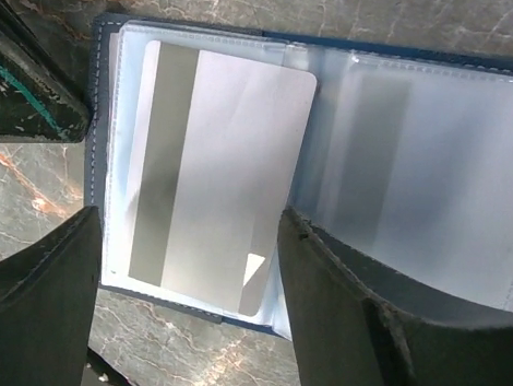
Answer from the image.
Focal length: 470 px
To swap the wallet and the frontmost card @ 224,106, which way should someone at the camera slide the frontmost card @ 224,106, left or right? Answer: right
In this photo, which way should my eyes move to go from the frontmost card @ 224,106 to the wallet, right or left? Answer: right
